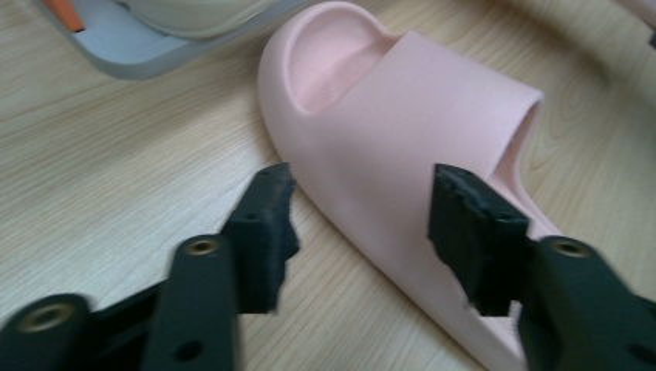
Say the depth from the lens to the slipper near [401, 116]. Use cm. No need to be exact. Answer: 15
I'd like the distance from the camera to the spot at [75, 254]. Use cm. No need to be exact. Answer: 14
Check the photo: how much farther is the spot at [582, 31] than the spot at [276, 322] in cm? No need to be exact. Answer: 20
